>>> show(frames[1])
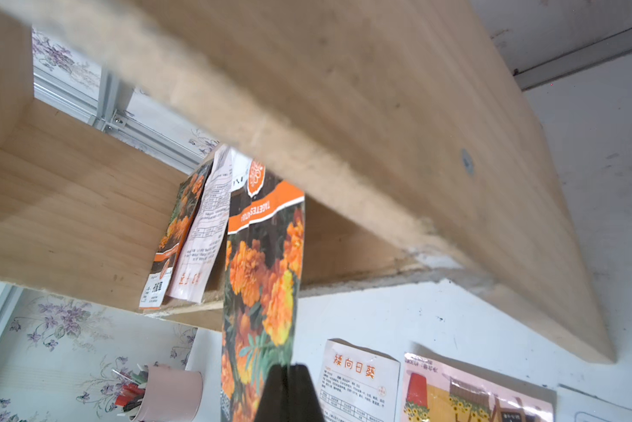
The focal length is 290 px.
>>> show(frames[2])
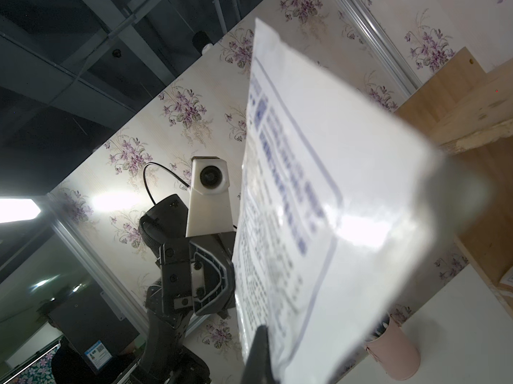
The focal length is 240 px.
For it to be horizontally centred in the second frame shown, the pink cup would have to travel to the left.
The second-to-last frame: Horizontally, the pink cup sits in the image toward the left.
